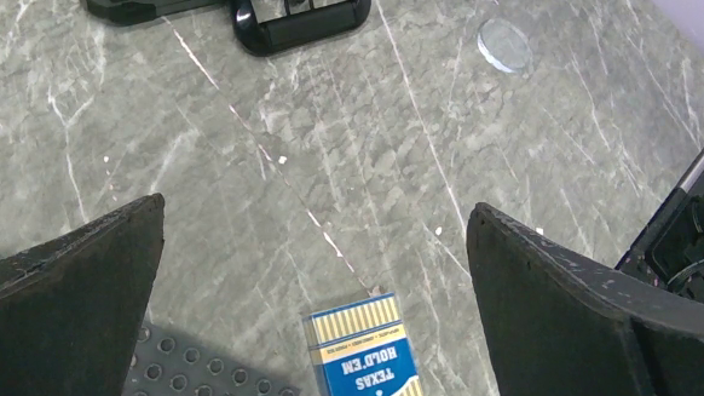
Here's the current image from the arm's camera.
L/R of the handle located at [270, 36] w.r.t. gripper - left
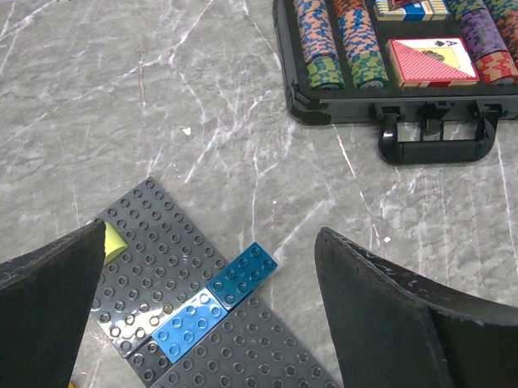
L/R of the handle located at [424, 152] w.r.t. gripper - right
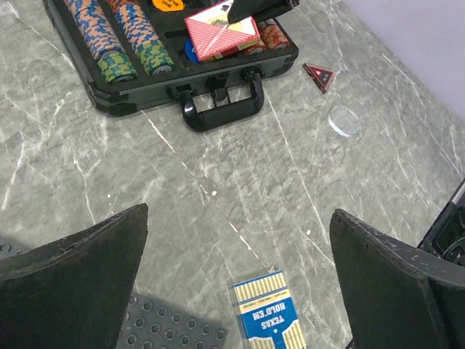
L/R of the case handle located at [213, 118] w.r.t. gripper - left
